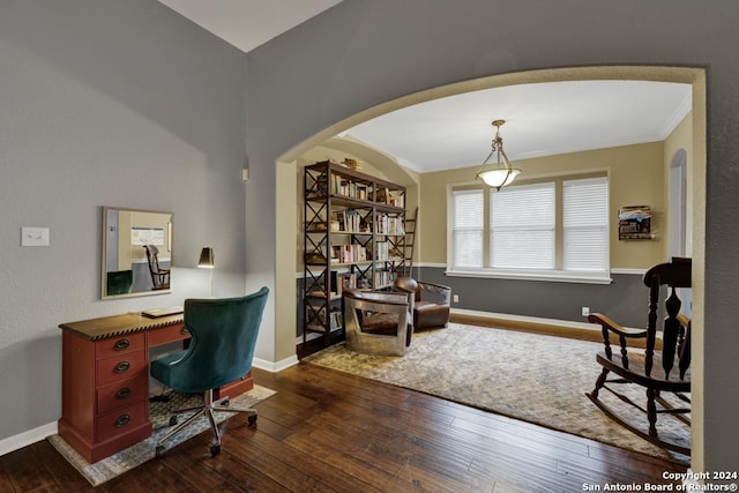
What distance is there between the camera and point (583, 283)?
15.3ft

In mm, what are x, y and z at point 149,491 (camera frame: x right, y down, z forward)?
(-1101, 1226, 1554)

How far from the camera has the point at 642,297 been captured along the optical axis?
4.31m

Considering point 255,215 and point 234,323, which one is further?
point 255,215

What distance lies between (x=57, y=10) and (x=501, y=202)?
221 inches

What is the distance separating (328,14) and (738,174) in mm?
2908

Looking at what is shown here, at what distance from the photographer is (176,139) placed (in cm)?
265

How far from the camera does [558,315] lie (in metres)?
4.84

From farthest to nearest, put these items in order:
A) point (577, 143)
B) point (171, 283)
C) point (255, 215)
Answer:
1. point (577, 143)
2. point (255, 215)
3. point (171, 283)

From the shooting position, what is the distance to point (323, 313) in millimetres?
3922

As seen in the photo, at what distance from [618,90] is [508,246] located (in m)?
2.84

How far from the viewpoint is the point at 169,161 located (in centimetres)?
260

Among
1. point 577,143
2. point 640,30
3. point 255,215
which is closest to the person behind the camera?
point 640,30

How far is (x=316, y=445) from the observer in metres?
1.92

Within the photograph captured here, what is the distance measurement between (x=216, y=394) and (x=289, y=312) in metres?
0.98

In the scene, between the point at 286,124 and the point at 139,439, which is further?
the point at 286,124

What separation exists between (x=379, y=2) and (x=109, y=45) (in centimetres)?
201

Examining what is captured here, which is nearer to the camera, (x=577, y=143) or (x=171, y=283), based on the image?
(x=171, y=283)

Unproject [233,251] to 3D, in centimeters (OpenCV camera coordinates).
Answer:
(-136, 5, 312)

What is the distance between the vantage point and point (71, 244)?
2082 mm

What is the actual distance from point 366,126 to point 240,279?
242cm

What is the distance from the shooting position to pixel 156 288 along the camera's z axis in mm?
2523

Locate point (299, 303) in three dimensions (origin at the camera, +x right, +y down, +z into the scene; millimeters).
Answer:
(-894, 724, 3971)
